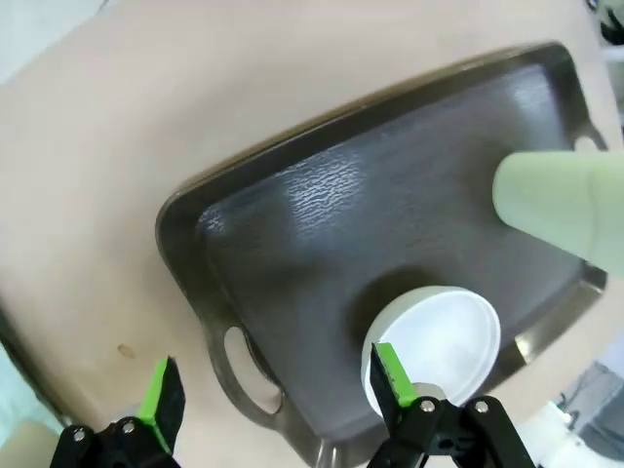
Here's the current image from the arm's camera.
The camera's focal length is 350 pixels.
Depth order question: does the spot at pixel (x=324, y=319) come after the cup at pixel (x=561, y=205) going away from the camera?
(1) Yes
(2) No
(1) Yes
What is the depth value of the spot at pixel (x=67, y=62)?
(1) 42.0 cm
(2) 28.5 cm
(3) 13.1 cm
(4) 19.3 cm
(4) 19.3 cm
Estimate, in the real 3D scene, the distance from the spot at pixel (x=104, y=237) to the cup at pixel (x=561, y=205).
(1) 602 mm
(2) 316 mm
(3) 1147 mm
(2) 316 mm
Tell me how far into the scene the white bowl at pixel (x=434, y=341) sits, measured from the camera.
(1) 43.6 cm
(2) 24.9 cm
(2) 24.9 cm
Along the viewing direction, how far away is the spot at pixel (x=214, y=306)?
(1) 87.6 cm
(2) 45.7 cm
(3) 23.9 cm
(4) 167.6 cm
(3) 23.9 cm
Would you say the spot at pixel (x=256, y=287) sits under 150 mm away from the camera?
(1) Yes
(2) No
(2) No
